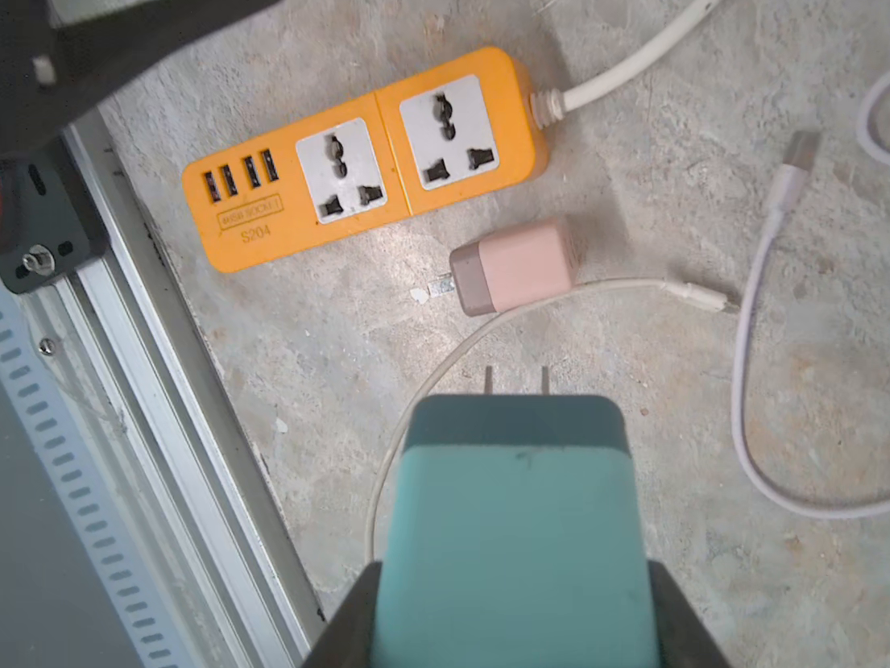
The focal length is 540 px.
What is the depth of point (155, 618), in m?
0.347
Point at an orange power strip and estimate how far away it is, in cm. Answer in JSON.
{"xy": [432, 141], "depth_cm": 22.0}
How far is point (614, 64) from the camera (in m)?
0.226
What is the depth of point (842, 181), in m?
0.215
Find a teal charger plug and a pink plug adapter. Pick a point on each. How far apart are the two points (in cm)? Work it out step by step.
Teal charger plug: pixel (512, 598), depth ~ 7.3 cm
Pink plug adapter: pixel (512, 269), depth ~ 21.8 cm
Offset across the image ~ 4.3 cm
Depth offset = 21.8 - 7.3 = 14.5 cm
Total distance = sqrt(offset across the image**2 + depth offset**2) = sqrt(4.3**2 + 14.5**2) = 15.1 cm
